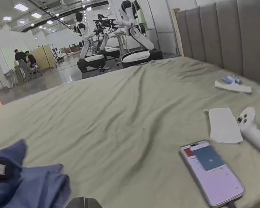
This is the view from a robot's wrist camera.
How far off is the lit phone at (210, 172) from whoever took this picture? [m] Digits only.
Answer:
0.262
The white cloth at (223, 124) — depth? [m] Digits only.
Answer:
0.377
Report the depth value at the spot at (168, 54). [m] Digits only.
Answer:
3.944
